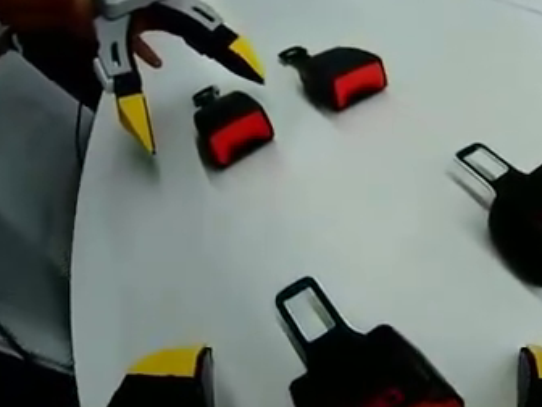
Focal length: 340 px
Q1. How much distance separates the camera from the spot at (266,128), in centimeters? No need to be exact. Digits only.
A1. 24

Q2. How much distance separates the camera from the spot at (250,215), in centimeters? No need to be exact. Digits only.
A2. 21

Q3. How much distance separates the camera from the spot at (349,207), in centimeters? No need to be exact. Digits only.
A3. 19

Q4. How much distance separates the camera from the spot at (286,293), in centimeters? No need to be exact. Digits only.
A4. 16

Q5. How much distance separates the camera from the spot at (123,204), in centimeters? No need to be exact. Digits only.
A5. 28

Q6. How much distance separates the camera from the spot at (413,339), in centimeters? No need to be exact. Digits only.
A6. 13

